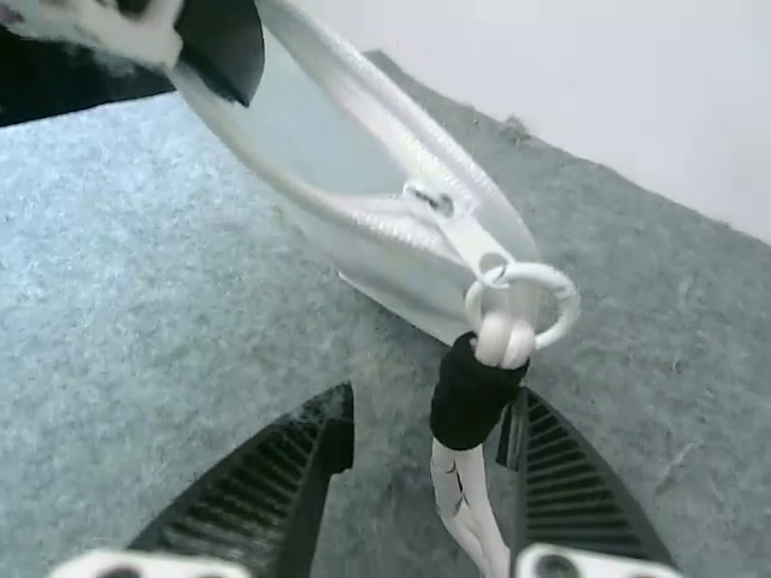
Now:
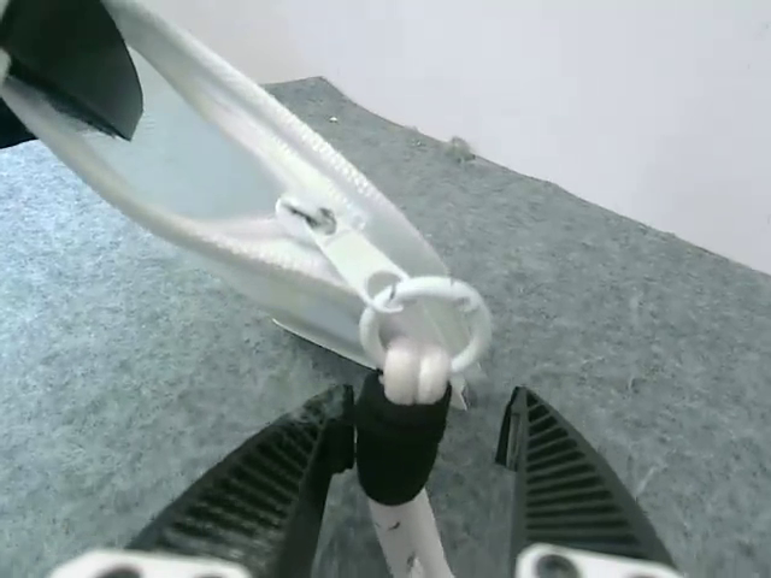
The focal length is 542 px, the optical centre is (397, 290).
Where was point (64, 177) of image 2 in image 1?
[138, 141]
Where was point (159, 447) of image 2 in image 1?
[237, 392]
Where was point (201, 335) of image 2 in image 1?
[271, 295]
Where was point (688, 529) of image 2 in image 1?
[720, 500]
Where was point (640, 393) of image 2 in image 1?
[683, 374]
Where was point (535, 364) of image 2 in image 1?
[581, 341]
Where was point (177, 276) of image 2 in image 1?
[248, 241]
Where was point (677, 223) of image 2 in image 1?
[731, 212]
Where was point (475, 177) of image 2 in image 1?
[529, 158]
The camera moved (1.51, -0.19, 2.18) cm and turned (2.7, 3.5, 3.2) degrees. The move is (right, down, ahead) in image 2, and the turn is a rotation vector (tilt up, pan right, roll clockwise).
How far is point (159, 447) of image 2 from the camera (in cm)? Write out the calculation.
In image 1: (237, 392)
Lens distortion: small
Corrected for the turn = (237, 392) rotated by (-2.7, -3.5, -3.2) degrees = (205, 431)
Shift in x = 205 - 159 = 46 px
Pixels from centre = 205 - 397 = -192 px
Depth = (focal length · move right - pixels from centre · move ahead) / shift = (542 · 1.51 - (-192) · 2.18) / 46 = (818.42 - (-418.56)) / 46 = 1236.98 / 46 = 26.9 cm
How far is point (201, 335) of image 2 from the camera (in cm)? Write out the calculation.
In image 1: (271, 295)
Lens distortion: small
Corrected for the turn = (271, 295) rotated by (-2.7, -3.5, -3.2) degrees = (237, 329)
Shift in x = 237 - 201 = 36 px
Pixels from centre = 237 - 397 = -160 px
Depth = (focal length · move right - pixels from centre · move ahead) / shift = (542 · 1.51 - (-160) · 2.18) / 36 = (818.42 - (-348.8)) / 36 = 1167.22 / 36 = 32.4 cm
